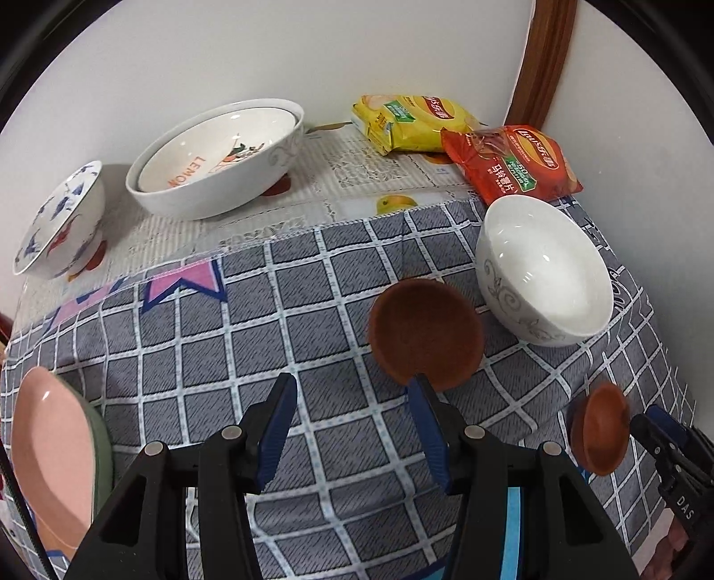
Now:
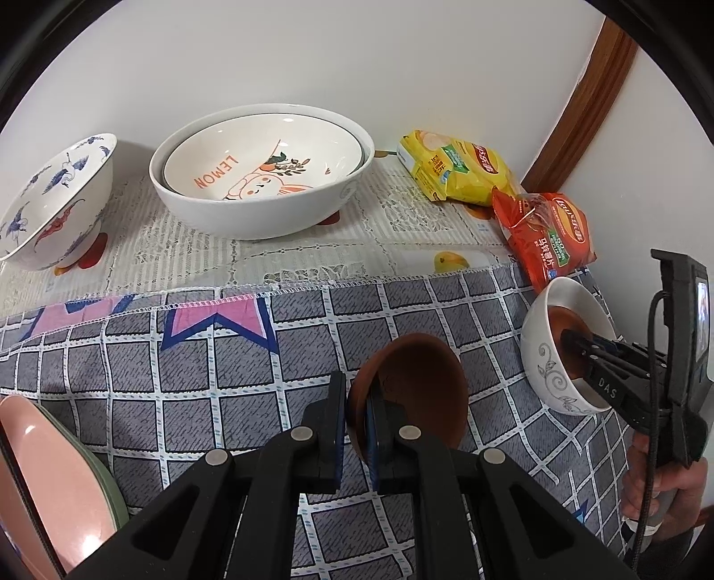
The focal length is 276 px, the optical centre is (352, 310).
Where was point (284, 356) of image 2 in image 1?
[231, 303]
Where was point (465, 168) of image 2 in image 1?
[410, 118]
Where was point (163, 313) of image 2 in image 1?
[142, 285]
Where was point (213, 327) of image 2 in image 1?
[179, 289]
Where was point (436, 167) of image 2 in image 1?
[381, 123]
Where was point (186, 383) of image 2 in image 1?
[159, 337]
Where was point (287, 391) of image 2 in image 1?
[232, 333]
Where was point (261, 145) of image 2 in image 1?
[221, 142]
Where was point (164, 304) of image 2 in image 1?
[144, 279]
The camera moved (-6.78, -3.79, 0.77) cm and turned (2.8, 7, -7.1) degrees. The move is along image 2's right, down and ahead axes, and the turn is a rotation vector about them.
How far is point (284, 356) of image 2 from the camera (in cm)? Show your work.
In image 1: (231, 303)
Lens distortion: too large to triangulate
Depth ≈ 17.1 cm
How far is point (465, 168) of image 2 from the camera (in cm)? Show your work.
In image 1: (410, 118)
Lens distortion: too large to triangulate
Depth ≈ 26.5 cm
